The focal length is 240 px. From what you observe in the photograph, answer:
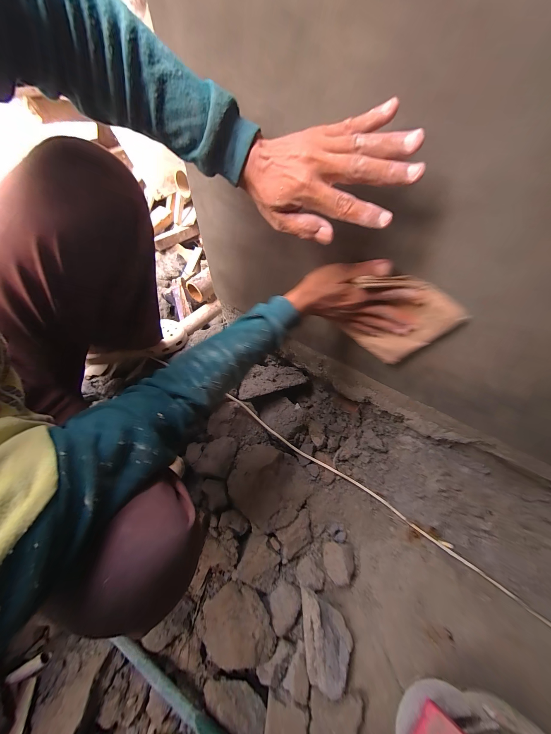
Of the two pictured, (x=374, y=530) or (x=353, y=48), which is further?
(x=374, y=530)

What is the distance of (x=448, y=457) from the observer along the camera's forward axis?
1.950ft

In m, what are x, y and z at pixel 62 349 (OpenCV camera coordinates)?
(-0.488, -0.041, 0.556)

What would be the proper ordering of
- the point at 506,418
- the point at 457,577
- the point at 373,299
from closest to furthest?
the point at 373,299
the point at 506,418
the point at 457,577

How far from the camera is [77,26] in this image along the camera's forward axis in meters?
0.199

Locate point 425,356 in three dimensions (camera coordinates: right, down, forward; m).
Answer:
(0.252, -0.017, 0.406)

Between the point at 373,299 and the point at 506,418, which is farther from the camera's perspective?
the point at 506,418

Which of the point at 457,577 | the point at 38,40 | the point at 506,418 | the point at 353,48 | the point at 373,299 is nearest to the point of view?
the point at 38,40

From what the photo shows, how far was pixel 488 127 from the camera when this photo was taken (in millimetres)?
215

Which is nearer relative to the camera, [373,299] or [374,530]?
[373,299]

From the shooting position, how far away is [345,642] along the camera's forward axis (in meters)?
0.441

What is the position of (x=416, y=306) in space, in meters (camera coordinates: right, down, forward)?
(0.198, -0.085, 0.342)

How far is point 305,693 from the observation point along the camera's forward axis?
429 mm

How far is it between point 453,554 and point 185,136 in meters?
0.848

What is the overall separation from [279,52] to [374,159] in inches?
6.49

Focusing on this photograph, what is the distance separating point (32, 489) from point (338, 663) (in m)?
0.564

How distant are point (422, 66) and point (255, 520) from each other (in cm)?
70.7

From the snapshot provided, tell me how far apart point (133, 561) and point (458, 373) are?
1.585ft

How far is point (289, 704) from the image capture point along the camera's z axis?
16.82 inches

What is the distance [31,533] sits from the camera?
0.493ft

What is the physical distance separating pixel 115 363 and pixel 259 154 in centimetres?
57.8

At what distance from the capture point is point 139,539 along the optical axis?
0.205 meters

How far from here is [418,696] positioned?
344mm
